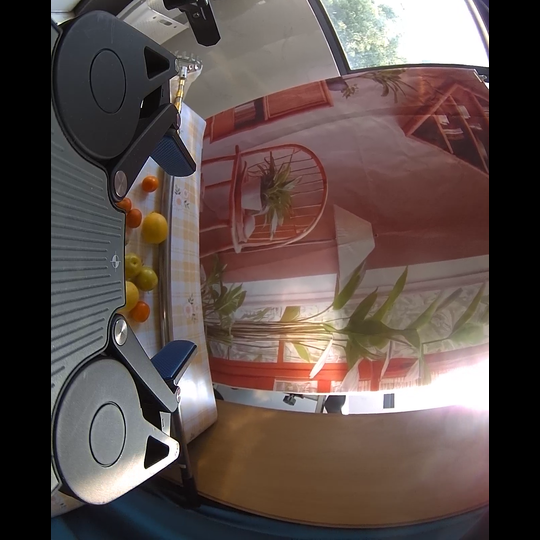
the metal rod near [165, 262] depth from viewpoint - 51.1 centimetres
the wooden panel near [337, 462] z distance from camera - 41.9 centimetres
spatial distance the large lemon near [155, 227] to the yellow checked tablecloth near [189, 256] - 16.9 centimetres
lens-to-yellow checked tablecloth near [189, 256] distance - 62.8 centimetres
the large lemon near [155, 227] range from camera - 47.1 centimetres
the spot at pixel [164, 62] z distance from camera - 6.8 centimetres
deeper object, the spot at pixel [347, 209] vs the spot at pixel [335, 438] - the spot at pixel [347, 209]
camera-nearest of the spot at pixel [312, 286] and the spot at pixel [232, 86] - the spot at pixel [312, 286]
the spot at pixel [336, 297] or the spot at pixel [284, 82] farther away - the spot at pixel [284, 82]
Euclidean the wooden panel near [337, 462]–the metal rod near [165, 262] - 60.6 centimetres
